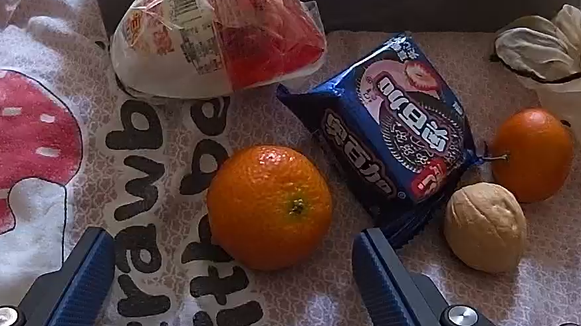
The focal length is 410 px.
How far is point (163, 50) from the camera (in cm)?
13.2
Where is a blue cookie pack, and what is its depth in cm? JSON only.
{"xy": [391, 129], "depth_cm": 13.2}
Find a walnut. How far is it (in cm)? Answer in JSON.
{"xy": [485, 227], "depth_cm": 11.2}
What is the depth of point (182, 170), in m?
0.145
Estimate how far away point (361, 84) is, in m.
0.136
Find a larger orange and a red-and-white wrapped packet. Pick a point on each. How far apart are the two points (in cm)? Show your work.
Larger orange: pixel (269, 206), depth ~ 11.6 cm
Red-and-white wrapped packet: pixel (218, 36), depth ~ 12.9 cm
Difference across the image ~ 5.4 cm
Depth difference = 12.9 - 11.6 = 1.3 cm
Straight-line distance = sqrt(difference across the image**2 + depth difference**2) = sqrt(5.4**2 + 1.3**2) = 5.6 cm
